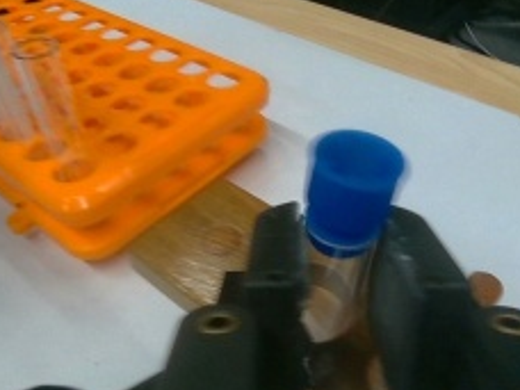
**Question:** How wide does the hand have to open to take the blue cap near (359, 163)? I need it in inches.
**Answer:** Around 0.5 in, I'd say.

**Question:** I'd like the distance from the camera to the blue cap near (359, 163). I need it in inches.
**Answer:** Its depth is about 3.0 in.

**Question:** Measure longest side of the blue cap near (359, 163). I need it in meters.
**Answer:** About 0.020 m, I think.

